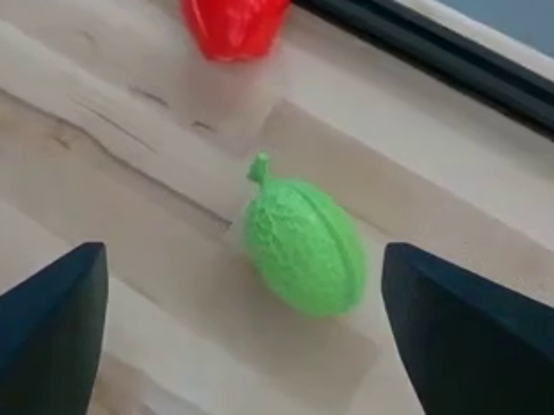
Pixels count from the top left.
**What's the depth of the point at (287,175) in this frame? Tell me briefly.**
Looks like 316 millimetres.

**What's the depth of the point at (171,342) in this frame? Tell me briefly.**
Looks like 299 millimetres.

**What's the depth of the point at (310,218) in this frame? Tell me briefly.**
Looks like 269 millimetres.

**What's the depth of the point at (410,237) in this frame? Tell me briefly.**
Looks like 313 millimetres.

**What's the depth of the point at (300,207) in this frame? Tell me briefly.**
Looks like 271 millimetres.

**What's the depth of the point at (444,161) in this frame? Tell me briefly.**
Looks like 320 millimetres.

